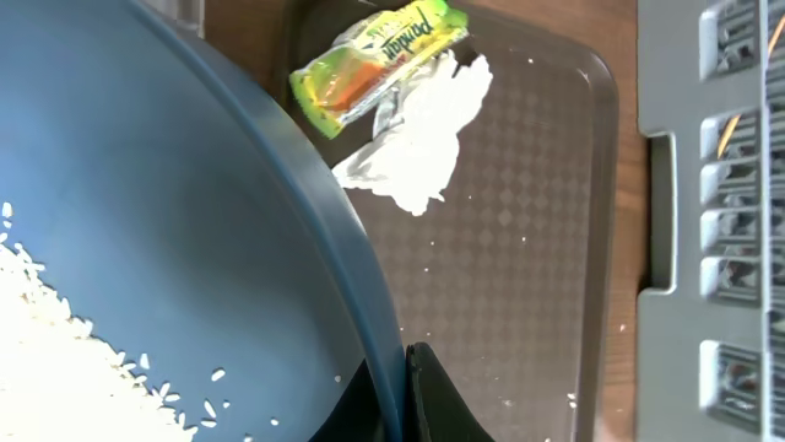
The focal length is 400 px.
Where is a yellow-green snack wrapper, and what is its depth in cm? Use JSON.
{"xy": [390, 42], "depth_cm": 29.0}
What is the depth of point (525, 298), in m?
0.340
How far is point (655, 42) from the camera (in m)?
0.385
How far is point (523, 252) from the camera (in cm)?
34.0
